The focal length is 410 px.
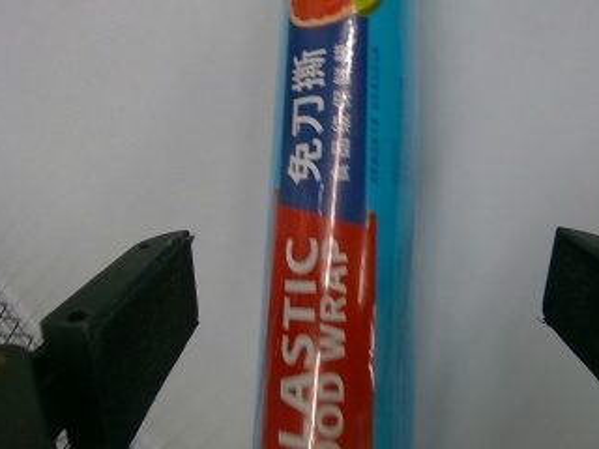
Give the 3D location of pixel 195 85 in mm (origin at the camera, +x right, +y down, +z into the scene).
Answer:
(-55, -75, 222)

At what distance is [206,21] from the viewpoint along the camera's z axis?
0.740ft

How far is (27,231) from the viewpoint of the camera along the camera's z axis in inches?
9.41

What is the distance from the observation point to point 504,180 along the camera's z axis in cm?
17.2

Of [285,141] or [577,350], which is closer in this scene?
[577,350]

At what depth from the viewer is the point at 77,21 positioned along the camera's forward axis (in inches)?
9.86

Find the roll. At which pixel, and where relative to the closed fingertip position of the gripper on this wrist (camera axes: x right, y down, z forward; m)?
[343, 232], offset (-0.003, -0.005, 0.018)

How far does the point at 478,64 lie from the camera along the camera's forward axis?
18.2cm

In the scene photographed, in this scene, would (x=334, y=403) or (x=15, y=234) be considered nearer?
(x=334, y=403)

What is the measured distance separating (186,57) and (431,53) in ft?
0.427

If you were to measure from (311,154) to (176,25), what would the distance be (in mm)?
147

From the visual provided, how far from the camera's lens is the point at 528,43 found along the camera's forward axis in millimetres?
177

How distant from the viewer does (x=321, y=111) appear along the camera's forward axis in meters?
0.139

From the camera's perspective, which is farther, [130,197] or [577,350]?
[130,197]

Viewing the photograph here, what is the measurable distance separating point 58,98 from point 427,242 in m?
0.224

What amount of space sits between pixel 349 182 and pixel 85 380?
9.3 centimetres

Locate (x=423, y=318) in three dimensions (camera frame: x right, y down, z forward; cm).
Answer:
(5.5, 4.1, 17.4)

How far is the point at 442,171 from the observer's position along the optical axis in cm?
18.0
